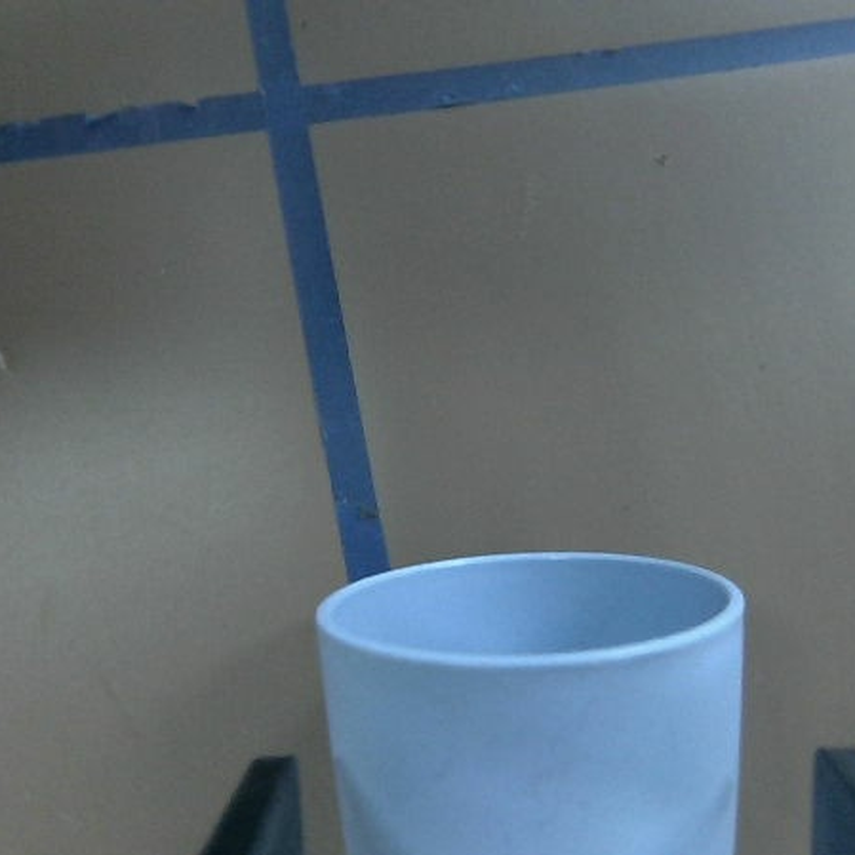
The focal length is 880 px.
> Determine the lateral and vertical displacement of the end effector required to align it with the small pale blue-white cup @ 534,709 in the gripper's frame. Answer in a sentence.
Move 4 millimetres left and 22 millimetres up to align with the small pale blue-white cup @ 534,709.
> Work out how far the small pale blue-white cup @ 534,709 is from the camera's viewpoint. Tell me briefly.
About 136 millimetres.
